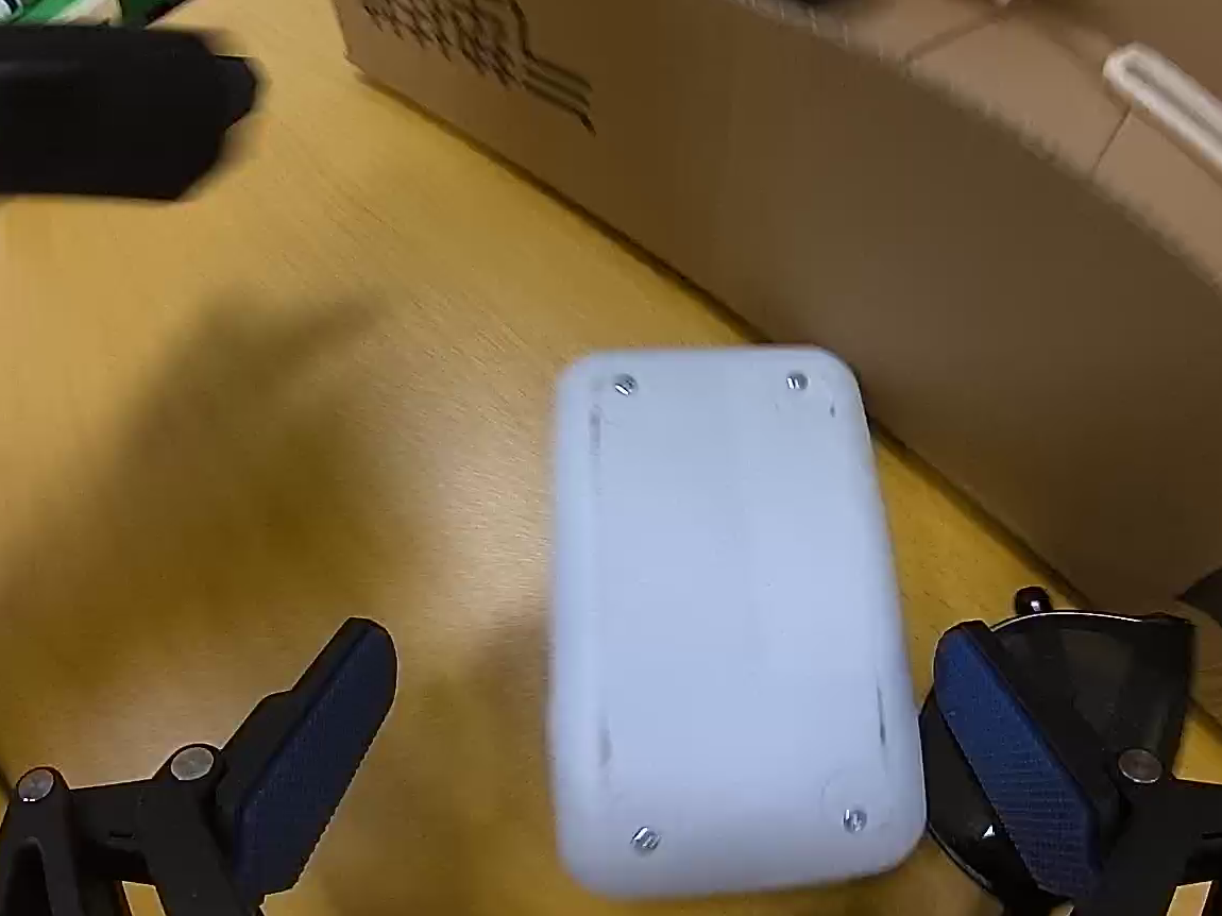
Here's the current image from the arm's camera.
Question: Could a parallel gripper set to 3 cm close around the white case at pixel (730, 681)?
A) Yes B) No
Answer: B) No

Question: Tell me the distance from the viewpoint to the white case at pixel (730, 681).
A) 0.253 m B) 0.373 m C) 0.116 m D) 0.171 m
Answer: C) 0.116 m

